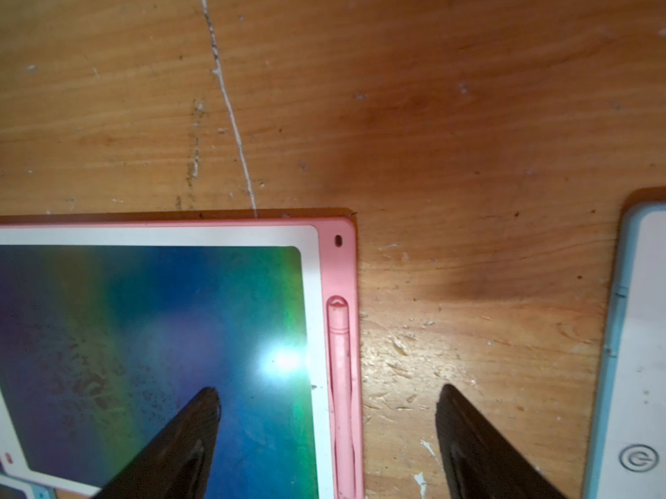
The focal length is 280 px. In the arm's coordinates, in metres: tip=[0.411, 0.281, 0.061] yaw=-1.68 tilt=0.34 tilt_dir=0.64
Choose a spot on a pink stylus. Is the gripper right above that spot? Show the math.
Pink stylus: at (335, 305)
Going straight down, the gripper lands at: (351, 338)
Offset right in the picture ~ -0.008 m
Offset up in the picture ~ 0.015 m
Picture right, in the arm's axes = (cos(yaw), sin(yaw)) = (cos(-1.68), sin(-1.68)) = (-0.109, -0.994)
Picture up, in the arm's axes = (-sin(yaw), cos(yaw)) = (0.994, -0.109)
Move = offset right * picture right + offset up * picture up = -0.008 * (-0.109, -0.994) + 0.015 * (0.994, -0.109) = (0.016, 0.006) m
New position = tip + move = (0.411, 0.281) + (0.016, 0.006) = (0.427, 0.287) m
Distance to move = sqrt(0.016**2 + 0.006**2) = 0.017 m
Lined up (within 0.02 m)? 0.017 < 0.02, so yes
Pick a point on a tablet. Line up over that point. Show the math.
Tablet: at (100, 319)
Going straight down, the gripper lands at: (351, 338)
Offset right in the picture ~ -0.151 m
Offset up in the picture ~ -0.009 m, ignoring height (the point only appears above the landing spot because of the viewpoint)
Picture right, in the arm's axes = (cos(yaw), sin(yaw)) = (cos(-1.68), sin(-1.68)) = (-0.109, -0.994)
Picture up, in the arm's axes = (-sin(yaw), cos(yaw)) = (0.994, -0.109)
Move = offset right * picture right + offset up * picture up = -0.151 * (-0.109, -0.994) + (-0.009) * (0.994, -0.109) = (0.008, 0.151) m
New position = tip + move = (0.411, 0.281) + (0.008, 0.151) = (0.419, 0.432) m
Distance to move = sqrt(0.008**2 + 0.151**2) = 0.151 m
Lined up already (within 0.02 m)? 0.151 >= 0.02, so no
